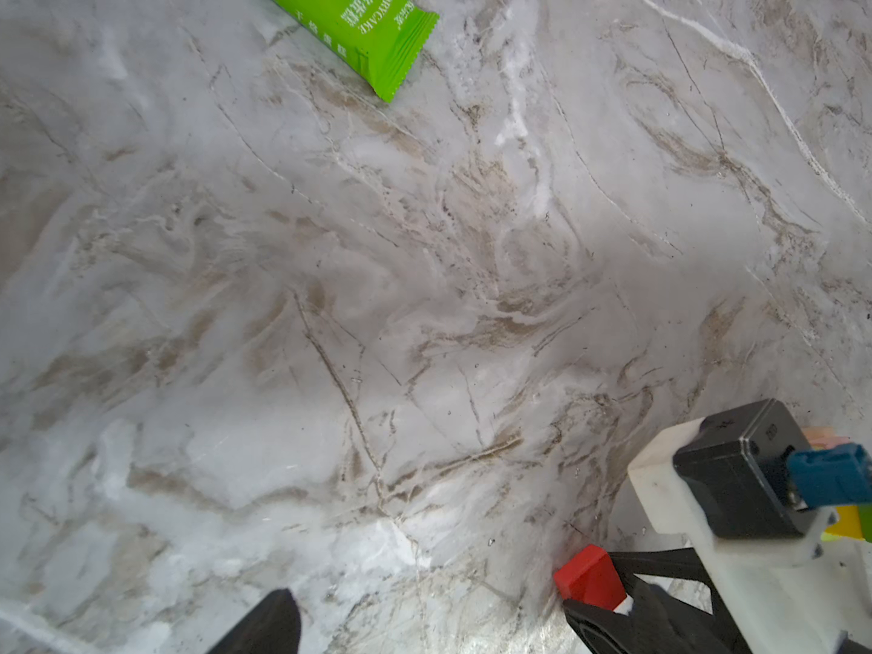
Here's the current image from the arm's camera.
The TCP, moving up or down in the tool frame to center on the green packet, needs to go 14.3cm up.
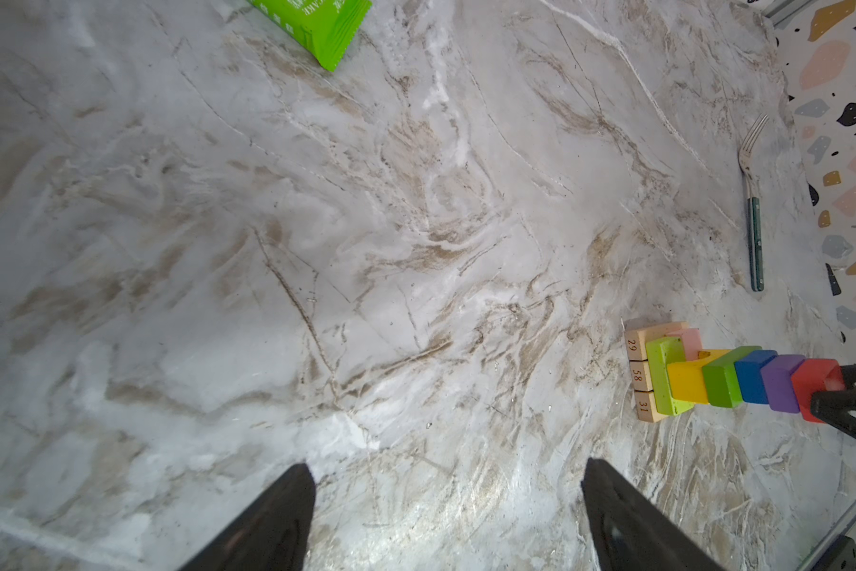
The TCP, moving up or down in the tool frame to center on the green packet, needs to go 14.2cm up.
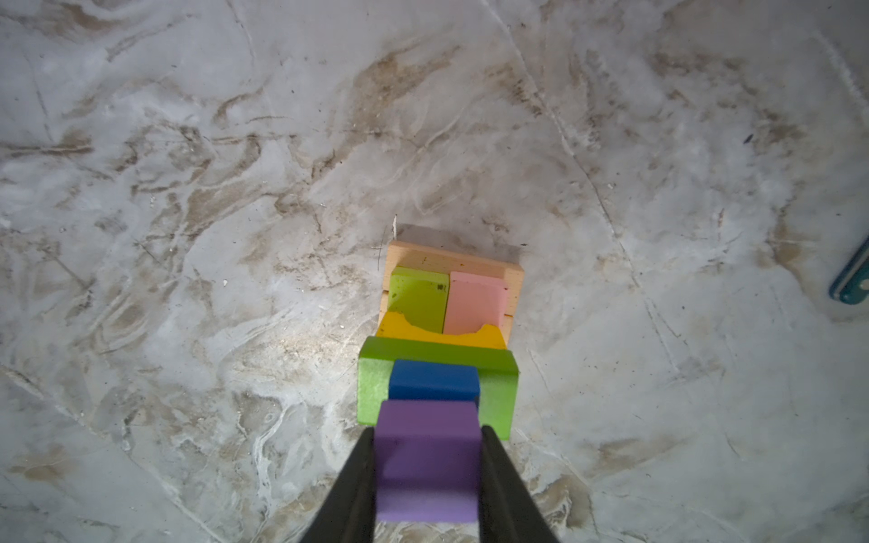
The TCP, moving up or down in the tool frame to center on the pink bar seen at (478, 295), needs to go 0.9cm up.
